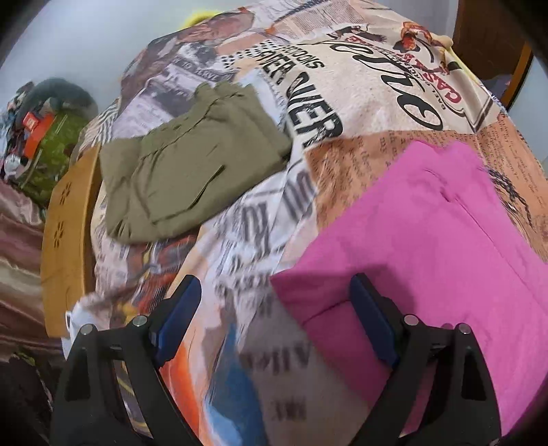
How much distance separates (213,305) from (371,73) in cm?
29.8

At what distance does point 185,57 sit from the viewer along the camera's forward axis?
34.1 centimetres

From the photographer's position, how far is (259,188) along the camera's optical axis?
0.194 metres

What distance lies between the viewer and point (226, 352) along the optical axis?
0.422ft

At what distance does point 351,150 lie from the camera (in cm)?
17.8

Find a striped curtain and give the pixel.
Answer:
(17, 247)

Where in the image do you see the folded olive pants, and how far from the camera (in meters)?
[192, 165], 0.228 meters

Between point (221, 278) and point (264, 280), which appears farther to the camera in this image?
point (221, 278)

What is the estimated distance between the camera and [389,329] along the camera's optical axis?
0.211ft

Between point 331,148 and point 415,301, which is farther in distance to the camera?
point 331,148

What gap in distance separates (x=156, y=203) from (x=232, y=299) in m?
0.158

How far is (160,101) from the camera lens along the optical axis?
13.02 inches

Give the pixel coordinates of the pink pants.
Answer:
[428,240]

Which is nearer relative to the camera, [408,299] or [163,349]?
[163,349]

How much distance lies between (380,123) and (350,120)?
0.032 m

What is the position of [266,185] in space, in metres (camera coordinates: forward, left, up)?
(0.191, 0.008, 0.032)

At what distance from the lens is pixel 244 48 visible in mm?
341

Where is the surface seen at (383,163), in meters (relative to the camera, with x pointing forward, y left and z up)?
(0.174, -0.102, 0.054)

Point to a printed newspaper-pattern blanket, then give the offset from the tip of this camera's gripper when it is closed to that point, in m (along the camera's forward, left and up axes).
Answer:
[360,93], offset (0.044, -0.087, 0.166)

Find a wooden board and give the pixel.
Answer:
[69,240]

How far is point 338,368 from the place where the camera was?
8.6 centimetres

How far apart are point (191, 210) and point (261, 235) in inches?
3.41
